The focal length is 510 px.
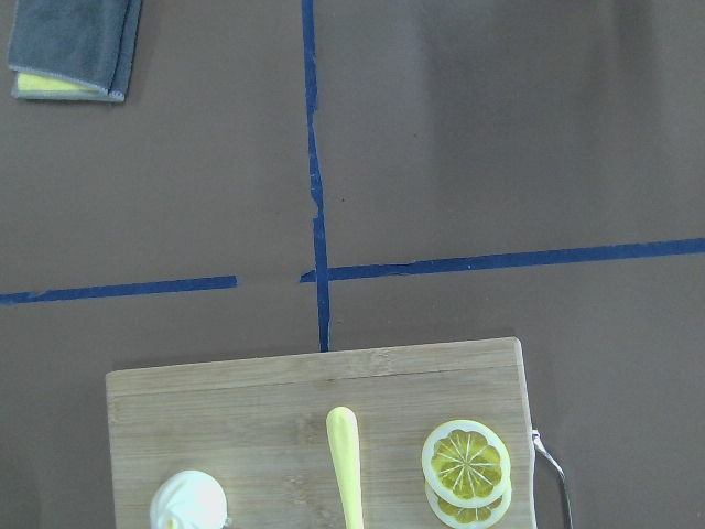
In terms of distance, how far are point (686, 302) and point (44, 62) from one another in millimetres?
549

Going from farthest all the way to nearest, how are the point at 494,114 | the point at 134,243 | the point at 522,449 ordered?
1. the point at 134,243
2. the point at 494,114
3. the point at 522,449

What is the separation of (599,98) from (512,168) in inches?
3.01

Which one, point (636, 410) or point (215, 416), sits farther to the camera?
point (215, 416)

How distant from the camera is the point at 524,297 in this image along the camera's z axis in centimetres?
36.7

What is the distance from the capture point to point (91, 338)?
17.47 inches

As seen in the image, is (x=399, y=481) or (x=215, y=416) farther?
(x=215, y=416)

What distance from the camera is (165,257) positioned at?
43.2 cm

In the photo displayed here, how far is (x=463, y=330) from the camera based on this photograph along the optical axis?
1.233 feet

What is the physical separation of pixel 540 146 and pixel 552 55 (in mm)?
67

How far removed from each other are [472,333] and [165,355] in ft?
0.826

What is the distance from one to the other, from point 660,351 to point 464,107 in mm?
220

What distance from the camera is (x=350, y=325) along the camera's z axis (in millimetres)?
394

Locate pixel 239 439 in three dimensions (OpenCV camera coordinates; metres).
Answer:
(-0.088, 0.136, 0.392)

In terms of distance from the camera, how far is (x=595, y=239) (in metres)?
0.359

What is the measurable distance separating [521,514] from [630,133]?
0.898 feet

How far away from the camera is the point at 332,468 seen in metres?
0.375

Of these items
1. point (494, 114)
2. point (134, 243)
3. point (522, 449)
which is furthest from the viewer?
point (134, 243)

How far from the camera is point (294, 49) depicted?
0.414 m

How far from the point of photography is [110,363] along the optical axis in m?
0.439

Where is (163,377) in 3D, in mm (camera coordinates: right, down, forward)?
(-153, 92, 410)

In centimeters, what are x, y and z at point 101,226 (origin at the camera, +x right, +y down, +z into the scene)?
(-22.1, -3.2, 44.7)

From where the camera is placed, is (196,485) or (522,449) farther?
(196,485)
